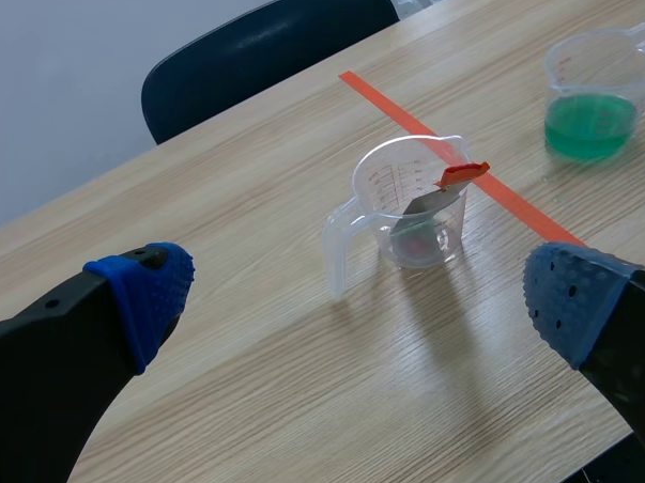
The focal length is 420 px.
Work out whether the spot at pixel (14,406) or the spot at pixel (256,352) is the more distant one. Seen from the camera, of the spot at pixel (14,406) and the spot at pixel (256,352) the further one is the spot at pixel (256,352).
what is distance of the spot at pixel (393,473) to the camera The range from the camera to the spot at pixel (393,473) is 280mm.
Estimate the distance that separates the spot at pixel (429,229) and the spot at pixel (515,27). From the spot at pixel (429,229) to the spot at pixel (515,27) it is 422mm.
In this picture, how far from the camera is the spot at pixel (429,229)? Looking through the camera, the spot at pixel (429,229) is about 322mm away.
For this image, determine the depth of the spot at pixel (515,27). The estimated depth of the spot at pixel (515,27) from the camera is 573mm.
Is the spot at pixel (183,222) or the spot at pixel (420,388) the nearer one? Of the spot at pixel (183,222) and the spot at pixel (420,388), the one in front from the camera's view is the spot at pixel (420,388).
